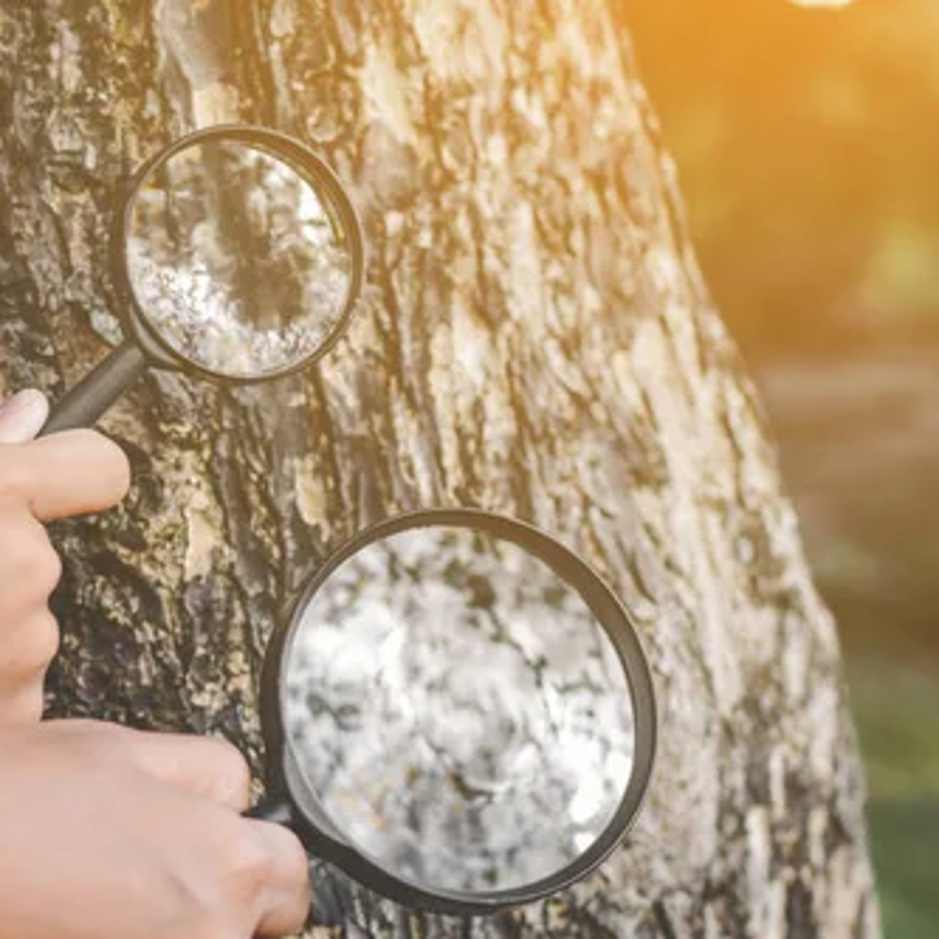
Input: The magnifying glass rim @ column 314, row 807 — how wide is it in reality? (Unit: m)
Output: ~0.092 meters
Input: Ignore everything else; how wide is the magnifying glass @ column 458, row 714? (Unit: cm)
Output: ~9.5 centimeters
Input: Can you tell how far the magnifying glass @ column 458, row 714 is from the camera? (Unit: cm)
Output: ~58.0 centimeters
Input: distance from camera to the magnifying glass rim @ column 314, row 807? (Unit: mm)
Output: ~549 millimeters
